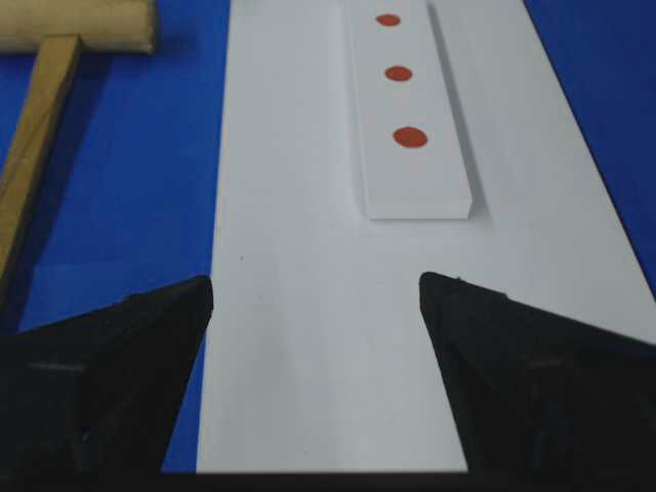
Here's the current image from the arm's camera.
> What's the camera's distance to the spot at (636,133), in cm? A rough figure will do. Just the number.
40
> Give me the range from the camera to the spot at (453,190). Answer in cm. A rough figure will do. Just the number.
35
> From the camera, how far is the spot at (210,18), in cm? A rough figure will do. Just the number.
49
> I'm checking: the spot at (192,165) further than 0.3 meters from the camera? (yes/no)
Yes.
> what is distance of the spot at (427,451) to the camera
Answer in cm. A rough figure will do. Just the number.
28
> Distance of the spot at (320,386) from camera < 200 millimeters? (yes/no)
No.
